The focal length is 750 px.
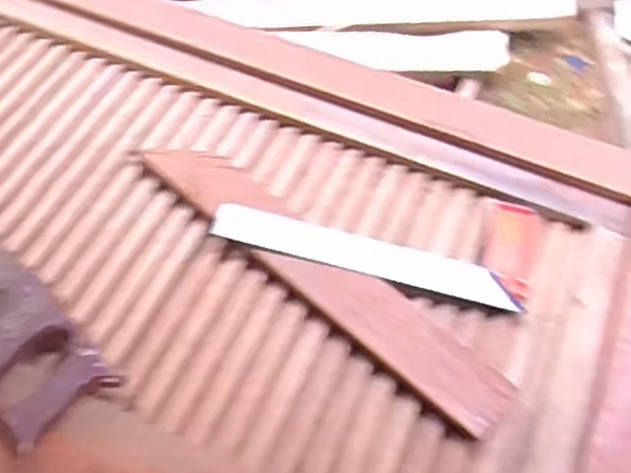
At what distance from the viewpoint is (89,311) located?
680 mm

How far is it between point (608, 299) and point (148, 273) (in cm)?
43.3

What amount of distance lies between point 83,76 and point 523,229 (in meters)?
0.524

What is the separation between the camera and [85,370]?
611mm

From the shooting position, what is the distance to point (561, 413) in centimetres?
64.5

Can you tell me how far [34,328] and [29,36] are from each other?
1.414 ft

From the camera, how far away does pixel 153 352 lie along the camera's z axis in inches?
26.19

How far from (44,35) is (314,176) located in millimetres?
394

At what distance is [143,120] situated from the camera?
826mm

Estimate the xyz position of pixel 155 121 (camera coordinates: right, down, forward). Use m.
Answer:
(-0.180, -0.129, 0.826)

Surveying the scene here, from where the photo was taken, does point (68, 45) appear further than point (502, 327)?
Yes

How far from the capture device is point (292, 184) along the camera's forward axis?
0.791 m

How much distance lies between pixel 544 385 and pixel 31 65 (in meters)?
0.664

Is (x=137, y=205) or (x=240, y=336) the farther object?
(x=137, y=205)

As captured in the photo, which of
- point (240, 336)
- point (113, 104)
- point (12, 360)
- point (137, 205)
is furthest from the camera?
point (113, 104)

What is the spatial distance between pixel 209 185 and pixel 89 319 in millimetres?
188

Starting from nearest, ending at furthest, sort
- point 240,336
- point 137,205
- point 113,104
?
point 240,336
point 137,205
point 113,104

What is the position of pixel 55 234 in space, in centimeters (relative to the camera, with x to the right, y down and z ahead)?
(-26.0, -0.2, 72.8)

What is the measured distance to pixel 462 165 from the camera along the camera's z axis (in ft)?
2.687

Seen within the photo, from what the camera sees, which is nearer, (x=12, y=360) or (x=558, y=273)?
(x=12, y=360)

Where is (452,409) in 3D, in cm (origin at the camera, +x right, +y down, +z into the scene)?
(11.7, 14.8, 64.9)

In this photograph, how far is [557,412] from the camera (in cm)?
64.7

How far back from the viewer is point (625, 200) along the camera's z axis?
2.573 feet
